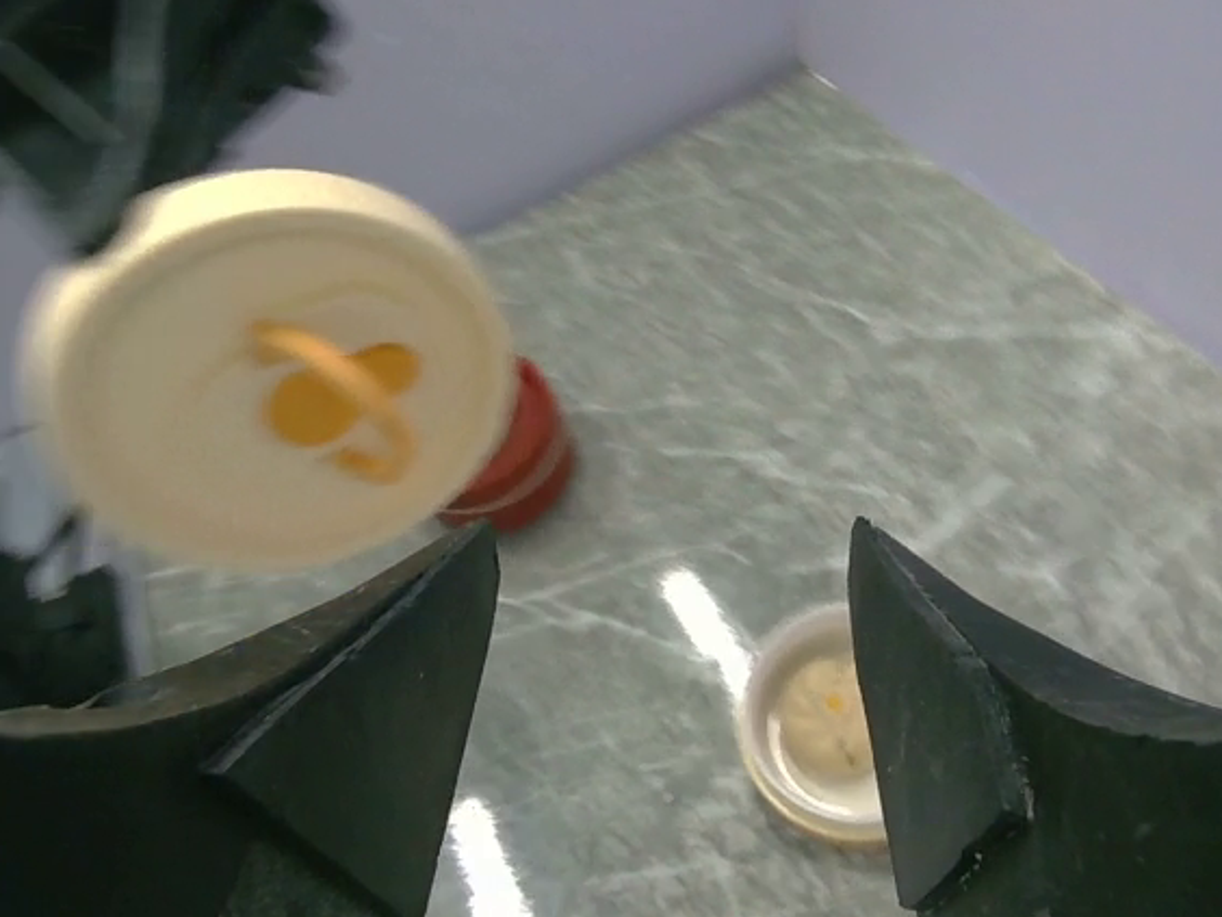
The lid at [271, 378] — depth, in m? 0.213 m
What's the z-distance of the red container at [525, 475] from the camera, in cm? 54.2 cm
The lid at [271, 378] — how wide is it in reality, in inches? 4.4 in
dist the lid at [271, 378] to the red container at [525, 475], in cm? 33.1 cm
